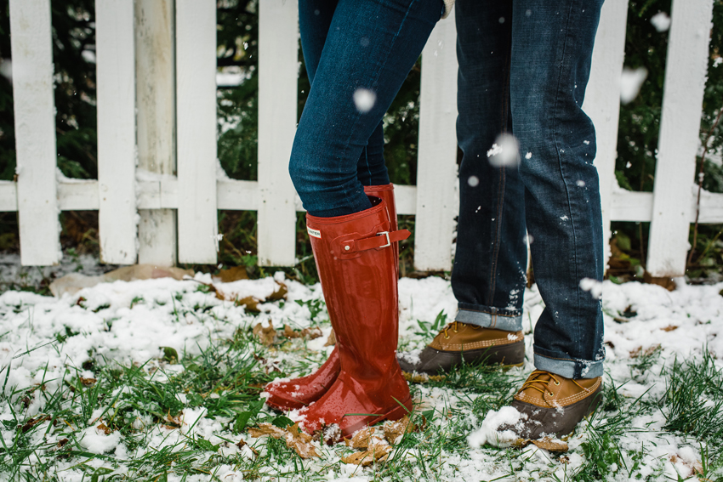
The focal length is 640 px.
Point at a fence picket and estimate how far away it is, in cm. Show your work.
Pixel: (437, 152)
Endpoints: (432, 269), (452, 12)
Size in pixels = √((452 - 432)² + (269 - 12)²) = 258 px
Physical size ≈ 63.0 cm
Distance from the camera = focal length · physical size / size in pixels = 640 · 63.0 / 258 = 156.3 cm
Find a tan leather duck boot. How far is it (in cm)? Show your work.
Pixel: (466, 349)
Endpoints: (398, 358), (524, 341)
Size in pixels = √((524 - 398)² + (358 - 341)²) = 127 px
Physical size ≈ 23.3 cm
Distance from the camera = focal length · physical size / size in pixels = 640 · 23.3 / 127 = 117.4 cm
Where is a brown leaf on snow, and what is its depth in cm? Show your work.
Pixel: (289, 437)
Endpoints: (251, 427), (321, 456)
Size in pixels = √((321 - 251)² + (456 - 427)²) = 76 px
Physical size ≈ 11.1 cm
Distance from the camera = focal length · physical size / size in pixels = 640 · 11.1 / 76 = 93.5 cm
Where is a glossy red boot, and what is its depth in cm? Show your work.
Pixel: (360, 320)
Endpoints: (360, 427), (370, 197)
Size in pixels = √((370 - 360)² + (427 - 197)²) = 230 px
Physical size ≈ 35.1 cm
Distance from the camera = focal length · physical size / size in pixels = 640 · 35.1 / 230 = 97.7 cm
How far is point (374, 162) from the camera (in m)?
1.06
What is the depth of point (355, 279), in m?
0.96
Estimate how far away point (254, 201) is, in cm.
156.3
